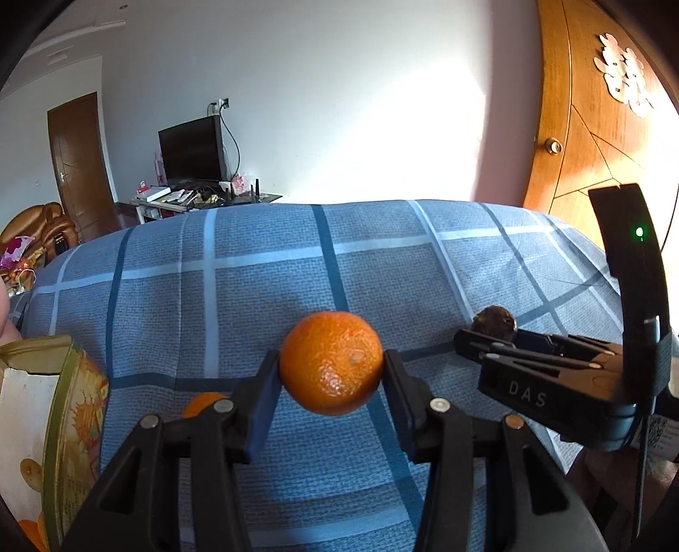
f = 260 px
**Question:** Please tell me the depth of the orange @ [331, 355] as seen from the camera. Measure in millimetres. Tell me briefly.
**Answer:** The orange @ [331, 355] lies at roughly 97 millimetres from the camera.

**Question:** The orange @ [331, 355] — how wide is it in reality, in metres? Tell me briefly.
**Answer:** The physical width of the orange @ [331, 355] comes out to 0.043 metres.

